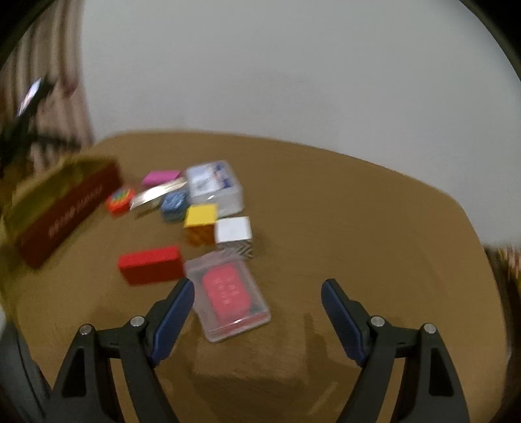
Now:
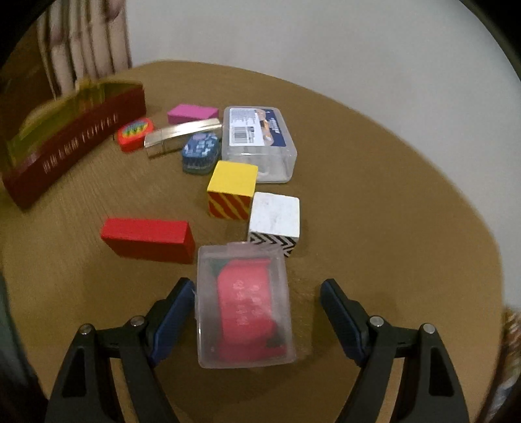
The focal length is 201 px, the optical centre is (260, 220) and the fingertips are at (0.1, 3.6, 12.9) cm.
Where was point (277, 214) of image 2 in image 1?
[234, 228]
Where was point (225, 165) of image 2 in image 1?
[195, 207]
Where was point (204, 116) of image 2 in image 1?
[172, 177]
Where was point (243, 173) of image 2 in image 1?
[207, 210]
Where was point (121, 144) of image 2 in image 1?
[111, 210]
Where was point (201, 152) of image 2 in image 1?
[175, 205]
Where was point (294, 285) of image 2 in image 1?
[259, 274]
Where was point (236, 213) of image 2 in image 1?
[208, 238]
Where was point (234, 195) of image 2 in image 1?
[204, 225]
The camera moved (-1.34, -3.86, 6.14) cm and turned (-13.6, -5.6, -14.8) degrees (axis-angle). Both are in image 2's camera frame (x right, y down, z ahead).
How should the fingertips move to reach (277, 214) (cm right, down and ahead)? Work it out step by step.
In image 1: (234, 228)
Lens distortion: small
Corrected for the turn = (234, 228) rotated by (13.6, 5.6, 14.8) degrees = (258, 176)
Disparity in y = 176 − 214 = -38 px
Pixels from centre = 176 − 220 = -44 px
Depth = (focal length × move down − pixels from centre × move ahead) ÷ disparity = (201 × (-3.86) − (-44) × 6.14) ÷ (-38) = (-775.86 − (-270.16)) ÷ (-38) = -505.7 ÷ (-38) = 13.3 cm
Right of the camera = (x − centre x) × depth ÷ focal length = (277 − 260) × 13.3 ÷ 201 = 1.1 cm
Down from the camera = (y − centre y) × depth ÷ focal length = (214 − 220) × 13.3 ÷ 201 = -0.4 cm
Offset = (right, down, depth) − fingertips = (1.1, -0.4, 13.3) − (0.1, 3.6, 12.9) = (1.0, -4.0, 0.4) cm
Is that point where the fingertips would close? no
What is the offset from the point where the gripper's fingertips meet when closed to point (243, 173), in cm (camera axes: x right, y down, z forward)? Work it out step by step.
In image 1: (207, 210)
Lens distortion: small
Corrected for the turn = (207, 210) rotated by (13.6, 5.6, 14.8) degrees = (236, 151)
Disparity in y = 151 − 173 = -22 px
Pixels from centre = 151 − 220 = -69 px
Depth = (focal length × move down − pixels from centre × move ahead) ÷ disparity = (201 × (-3.86) − (-69) × 6.14) ÷ (-22) = (-775.86 − (-423.66)) ÷ (-22) = -352.2 ÷ (-22) = 16.0 cm
Right of the camera ≈ -1.4 cm
Down from the camera ≈ -3.9 cm
Offset = (right, down, depth) − fingertips = (-1.4, -3.9, 16.0) − (0.1, 3.6, 12.9) = (-1.5, -7.5, 3.1) cm
Is that point where the fingertips would close? no
